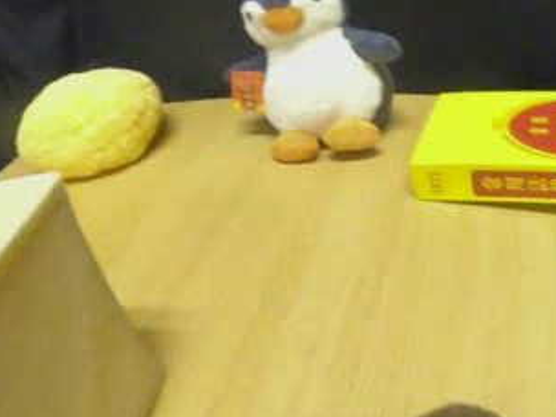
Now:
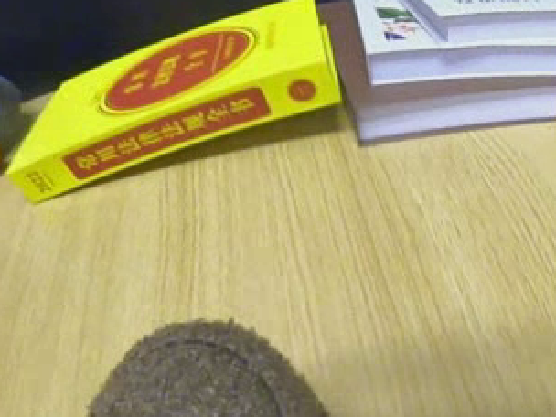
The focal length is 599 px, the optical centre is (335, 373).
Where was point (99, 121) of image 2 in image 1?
[510, 151]
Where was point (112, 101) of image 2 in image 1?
[518, 135]
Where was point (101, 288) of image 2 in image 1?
[509, 305]
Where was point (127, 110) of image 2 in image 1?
[539, 151]
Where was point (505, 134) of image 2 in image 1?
out of view
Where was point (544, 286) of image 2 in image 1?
out of view
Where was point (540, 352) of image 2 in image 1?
out of view
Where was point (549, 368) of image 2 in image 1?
out of view
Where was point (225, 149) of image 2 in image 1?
out of view
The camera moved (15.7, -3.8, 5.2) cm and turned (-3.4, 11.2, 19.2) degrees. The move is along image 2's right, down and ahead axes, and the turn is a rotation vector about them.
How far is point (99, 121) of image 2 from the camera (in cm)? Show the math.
Match in image 1: (510, 151)
Lens distortion: too large to triangulate
Depth by eye ≈ 37.8 cm
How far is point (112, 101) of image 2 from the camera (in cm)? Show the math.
Match in image 1: (518, 135)
Lens distortion: too large to triangulate
Depth by eye ≈ 39.4 cm
